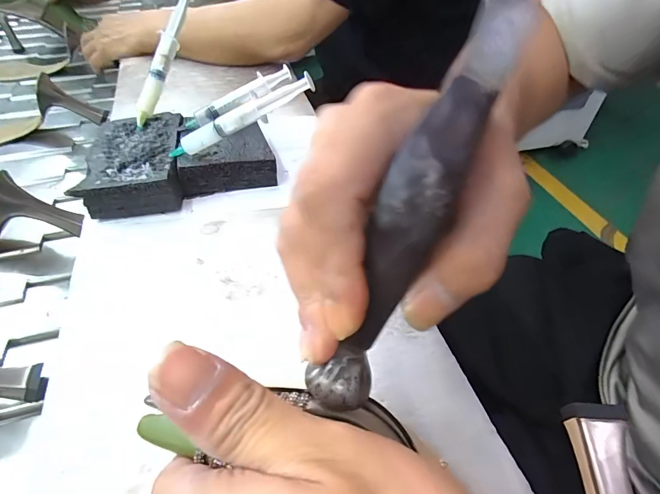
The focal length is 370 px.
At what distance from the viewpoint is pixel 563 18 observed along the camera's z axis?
285mm

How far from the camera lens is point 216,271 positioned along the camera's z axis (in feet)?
0.958

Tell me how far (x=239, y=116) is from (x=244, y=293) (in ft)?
0.493

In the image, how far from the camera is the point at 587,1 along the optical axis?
0.265 m

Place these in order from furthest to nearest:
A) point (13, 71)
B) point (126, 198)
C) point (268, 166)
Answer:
point (13, 71) > point (268, 166) > point (126, 198)

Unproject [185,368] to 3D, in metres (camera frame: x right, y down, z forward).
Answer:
(-0.042, 0.035, 0.108)

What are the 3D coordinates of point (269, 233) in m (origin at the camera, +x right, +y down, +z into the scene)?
(-0.052, -0.012, 0.324)

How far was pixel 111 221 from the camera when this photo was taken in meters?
0.329

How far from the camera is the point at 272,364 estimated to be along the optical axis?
0.259 meters

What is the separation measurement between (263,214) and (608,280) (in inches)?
13.97

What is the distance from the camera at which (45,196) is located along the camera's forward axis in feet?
1.482

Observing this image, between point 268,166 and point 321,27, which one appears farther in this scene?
point 321,27

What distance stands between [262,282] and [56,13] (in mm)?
805

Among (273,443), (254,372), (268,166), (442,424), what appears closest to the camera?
(273,443)

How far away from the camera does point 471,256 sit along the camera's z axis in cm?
12.2

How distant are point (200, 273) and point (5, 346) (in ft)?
0.585

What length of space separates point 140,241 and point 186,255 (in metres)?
0.047

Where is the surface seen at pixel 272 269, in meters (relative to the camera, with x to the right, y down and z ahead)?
(-0.046, 0.018, 0.295)

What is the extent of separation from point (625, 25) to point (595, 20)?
0.019 metres

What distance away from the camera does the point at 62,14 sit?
2.379 feet

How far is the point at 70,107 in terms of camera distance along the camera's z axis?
0.519m

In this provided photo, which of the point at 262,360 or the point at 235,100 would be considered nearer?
the point at 262,360

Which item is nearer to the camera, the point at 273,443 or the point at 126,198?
the point at 273,443
